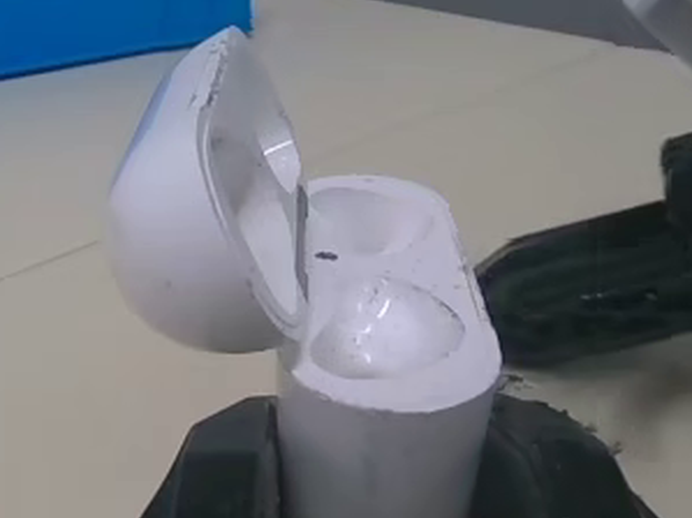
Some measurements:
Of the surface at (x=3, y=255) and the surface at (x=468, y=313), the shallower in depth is the surface at (x=468, y=313).
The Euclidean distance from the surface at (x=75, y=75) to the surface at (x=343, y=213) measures 482 millimetres.
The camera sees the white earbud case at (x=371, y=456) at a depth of 78 millimetres.
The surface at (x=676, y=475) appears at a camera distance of 222 millimetres.
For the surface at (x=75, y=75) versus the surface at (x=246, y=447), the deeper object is the surface at (x=75, y=75).
